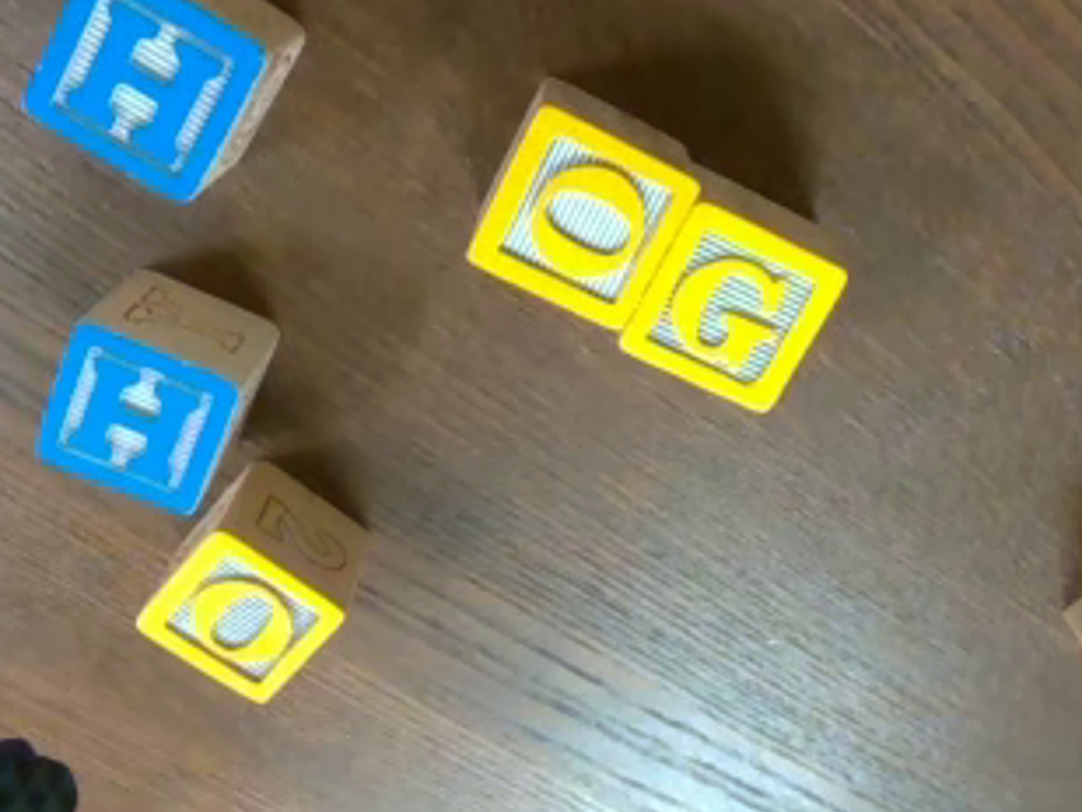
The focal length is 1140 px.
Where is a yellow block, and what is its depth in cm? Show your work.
Pixel: (586, 204)
Opposite edges: (543, 294), (629, 122)
Size in the image = √((629 - 543)² + (294 - 122)²) = 192 px
True size ≈ 3.3 cm
Depth = focal length · true size / size in the image = 1140 · 3.3 / 192 = 19.6 cm
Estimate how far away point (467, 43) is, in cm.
21.0
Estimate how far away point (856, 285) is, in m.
0.23
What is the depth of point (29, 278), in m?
0.23
